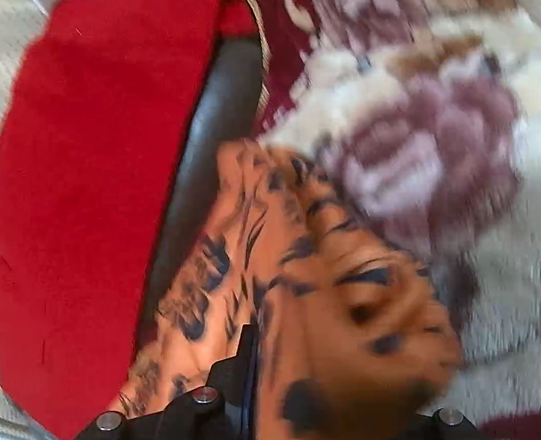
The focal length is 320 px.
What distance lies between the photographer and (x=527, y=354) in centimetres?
9.4

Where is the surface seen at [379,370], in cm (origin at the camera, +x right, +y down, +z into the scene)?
(2.5, 3.4, 6.4)

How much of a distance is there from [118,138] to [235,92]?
0.649 ft

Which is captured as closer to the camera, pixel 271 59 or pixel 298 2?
pixel 298 2

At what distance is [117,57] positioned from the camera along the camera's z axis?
429 mm

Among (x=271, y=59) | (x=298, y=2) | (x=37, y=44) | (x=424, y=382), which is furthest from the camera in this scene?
(x=37, y=44)

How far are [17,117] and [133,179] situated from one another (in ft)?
1.34

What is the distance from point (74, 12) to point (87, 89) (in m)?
0.22

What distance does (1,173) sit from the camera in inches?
21.84

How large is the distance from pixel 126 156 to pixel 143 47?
178 millimetres

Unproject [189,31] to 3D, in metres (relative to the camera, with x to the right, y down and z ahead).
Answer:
(-0.115, -0.274, 0.389)

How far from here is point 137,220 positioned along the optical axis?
1.458ft

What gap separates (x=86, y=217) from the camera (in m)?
0.48

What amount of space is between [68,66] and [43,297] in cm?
48.2

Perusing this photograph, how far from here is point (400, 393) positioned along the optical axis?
0.06 metres

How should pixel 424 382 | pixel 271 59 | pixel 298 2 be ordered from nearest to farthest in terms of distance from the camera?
pixel 424 382, pixel 298 2, pixel 271 59

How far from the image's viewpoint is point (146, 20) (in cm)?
40.3

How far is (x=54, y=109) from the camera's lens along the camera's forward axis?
1.570ft

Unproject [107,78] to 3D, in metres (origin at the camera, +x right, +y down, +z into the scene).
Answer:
(-0.268, -0.239, 0.440)

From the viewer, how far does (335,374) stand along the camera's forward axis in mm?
64

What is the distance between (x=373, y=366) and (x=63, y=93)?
0.64 m

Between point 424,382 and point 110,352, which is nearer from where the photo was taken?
point 424,382

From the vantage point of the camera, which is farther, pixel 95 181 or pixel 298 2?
pixel 95 181
